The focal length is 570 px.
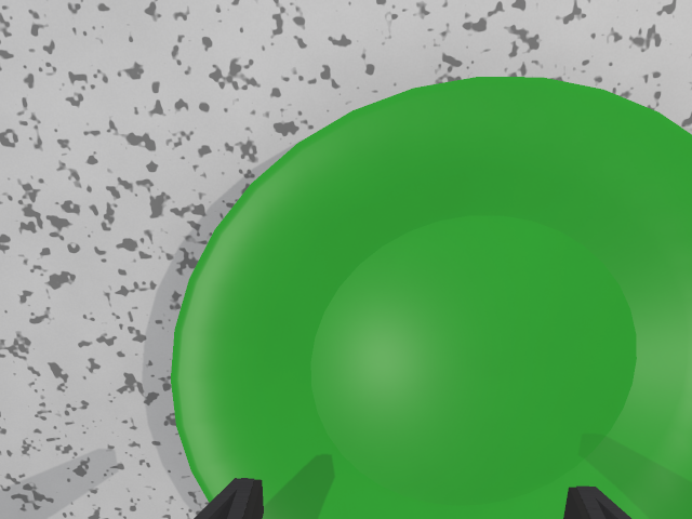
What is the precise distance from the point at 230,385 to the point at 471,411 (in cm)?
9.9

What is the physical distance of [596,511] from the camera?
0.430 ft

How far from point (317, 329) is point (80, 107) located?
4.56 inches

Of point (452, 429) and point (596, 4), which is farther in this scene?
point (452, 429)

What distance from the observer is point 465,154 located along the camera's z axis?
0.632 feet

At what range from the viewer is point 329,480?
24.3 cm

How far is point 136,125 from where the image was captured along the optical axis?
0.20m

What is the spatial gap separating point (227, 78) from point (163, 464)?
0.16m

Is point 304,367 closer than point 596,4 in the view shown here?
No

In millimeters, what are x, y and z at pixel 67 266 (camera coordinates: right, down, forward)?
(-105, 3, 222)

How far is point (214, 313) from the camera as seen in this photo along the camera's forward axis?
20.6 centimetres

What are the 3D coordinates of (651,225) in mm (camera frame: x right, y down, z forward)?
(111, -12, 201)

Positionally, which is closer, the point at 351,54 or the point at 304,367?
the point at 351,54

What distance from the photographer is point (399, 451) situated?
0.24m

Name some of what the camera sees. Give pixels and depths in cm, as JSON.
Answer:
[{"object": "plate", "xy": [486, 315], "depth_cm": 22.2}]

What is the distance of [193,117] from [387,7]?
77 millimetres

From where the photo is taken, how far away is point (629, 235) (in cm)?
20.5

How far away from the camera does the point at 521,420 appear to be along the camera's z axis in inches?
9.33
